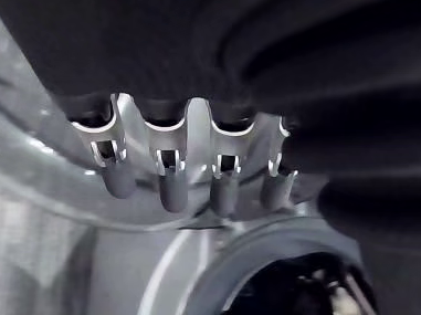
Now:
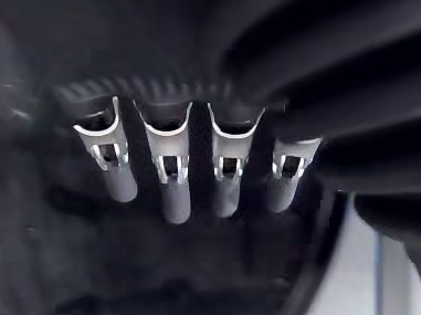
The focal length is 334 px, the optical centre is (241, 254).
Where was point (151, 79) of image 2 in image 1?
on the gripper
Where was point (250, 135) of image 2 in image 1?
on the gripper
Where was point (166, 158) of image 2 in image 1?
on the gripper
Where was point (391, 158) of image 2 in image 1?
on the gripper
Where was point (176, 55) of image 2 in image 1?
on the gripper
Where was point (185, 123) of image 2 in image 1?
on the gripper
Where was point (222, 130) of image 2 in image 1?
on the gripper
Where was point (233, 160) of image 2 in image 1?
on the gripper
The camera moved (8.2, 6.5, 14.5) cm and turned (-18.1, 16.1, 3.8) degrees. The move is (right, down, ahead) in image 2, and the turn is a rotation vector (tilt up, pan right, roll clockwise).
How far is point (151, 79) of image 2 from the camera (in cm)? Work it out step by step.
Match in image 1: it moves with the camera, so can't triangulate
Depth ≈ 6.8 cm
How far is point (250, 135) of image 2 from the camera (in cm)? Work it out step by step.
Match in image 1: it moves with the camera, so can't triangulate
Depth ≈ 11.8 cm
